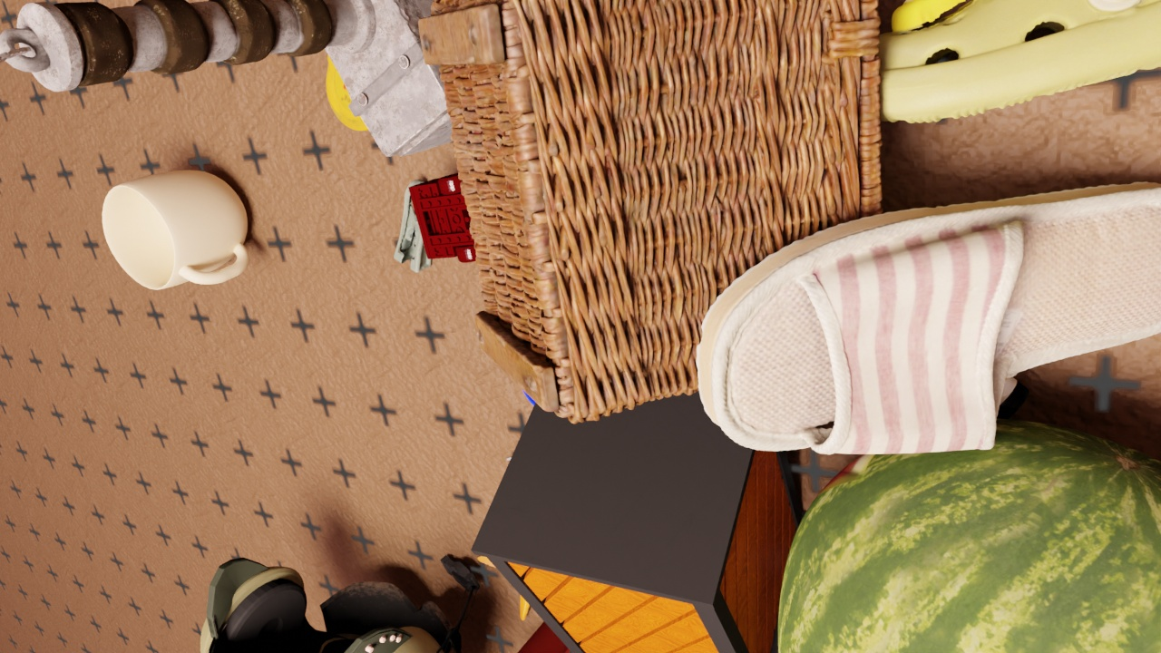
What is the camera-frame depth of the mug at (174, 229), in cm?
76.8
